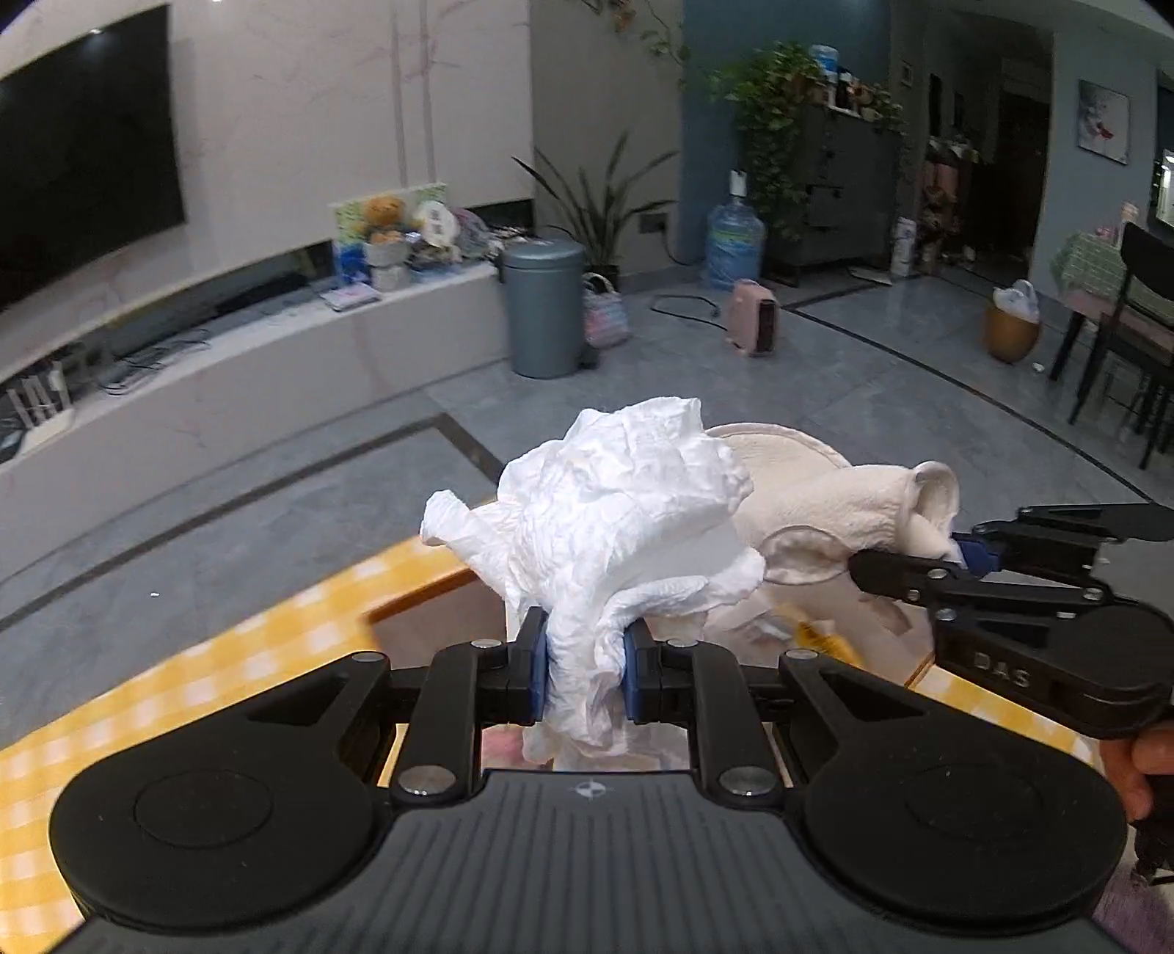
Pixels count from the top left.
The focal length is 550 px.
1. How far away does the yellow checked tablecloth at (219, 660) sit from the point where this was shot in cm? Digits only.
36.2
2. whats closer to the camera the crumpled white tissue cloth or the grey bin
crumpled white tissue cloth
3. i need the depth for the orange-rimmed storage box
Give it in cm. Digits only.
28.2
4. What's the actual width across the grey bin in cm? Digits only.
22.9
